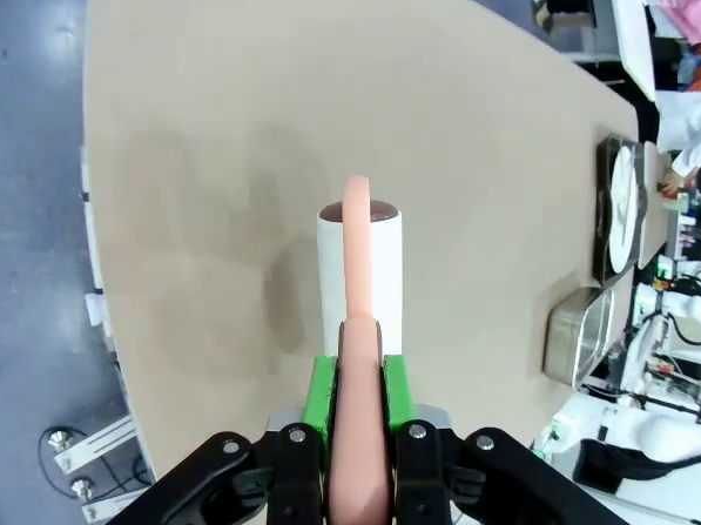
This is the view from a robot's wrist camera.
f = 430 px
| how much farther the spot at [680, 38] is than the spot at [362, 163] | 1379 mm |
| the spot at [263, 235] compared to the spot at [674, 264], nearer | the spot at [263, 235] |
| the spot at [646, 254] to the spot at [680, 38] straight line | 1322 mm |
| the spot at [646, 254] depth value | 1760 mm |
| the spot at [345, 505] distance to camera | 92 mm |
| distance camera to the spot at [492, 110] | 389 mm |
